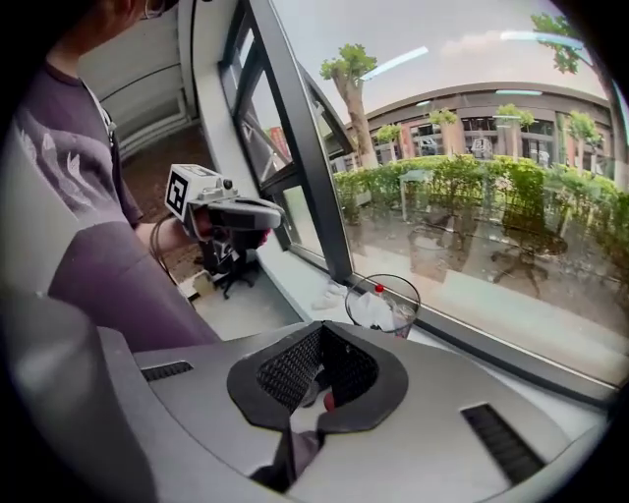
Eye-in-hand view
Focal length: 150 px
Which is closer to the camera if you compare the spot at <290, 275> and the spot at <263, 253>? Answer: That's the spot at <290, 275>.
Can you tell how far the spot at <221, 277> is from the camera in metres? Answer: That's 1.83 m.
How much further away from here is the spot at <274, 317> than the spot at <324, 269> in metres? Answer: Estimated 0.31 m.
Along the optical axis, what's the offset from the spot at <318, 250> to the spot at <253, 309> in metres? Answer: 0.23 m.
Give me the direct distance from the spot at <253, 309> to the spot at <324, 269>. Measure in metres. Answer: I'd say 0.95 m.
